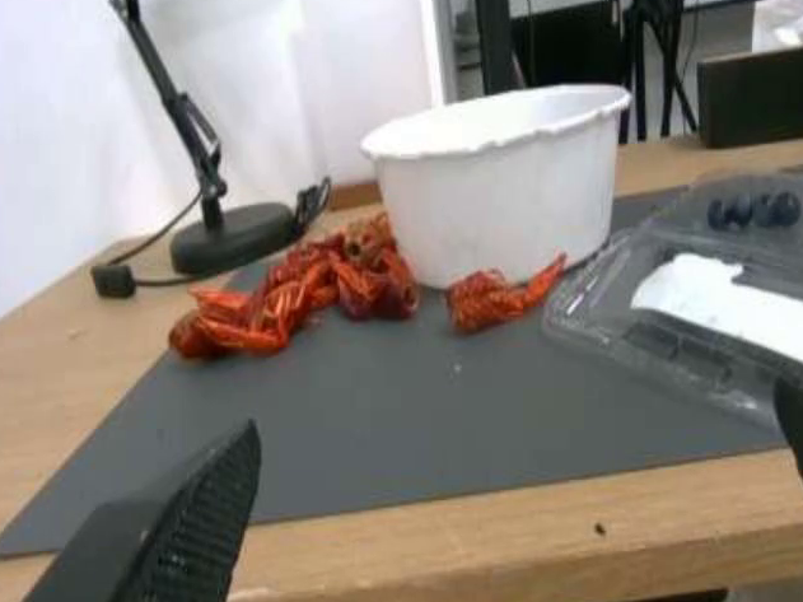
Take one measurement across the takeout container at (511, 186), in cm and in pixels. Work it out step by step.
Physical size ≈ 18.0 cm
Edge pixels: (388, 213), (614, 165)
Apparent size = √((614 - 388)² + (213 - 165)²) = 231 px
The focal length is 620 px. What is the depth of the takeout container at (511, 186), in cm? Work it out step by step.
Depth = focal length · physical size / apparent size = 620 · 18.0 / 231 = 48.3 cm
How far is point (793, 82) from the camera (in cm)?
69.4
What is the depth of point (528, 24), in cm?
257.7
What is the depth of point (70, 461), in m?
0.382
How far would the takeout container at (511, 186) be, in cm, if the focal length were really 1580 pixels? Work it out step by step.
Depth = focal length · physical size / apparent size = 1580 · 18.0 / 231 = 123.1 cm
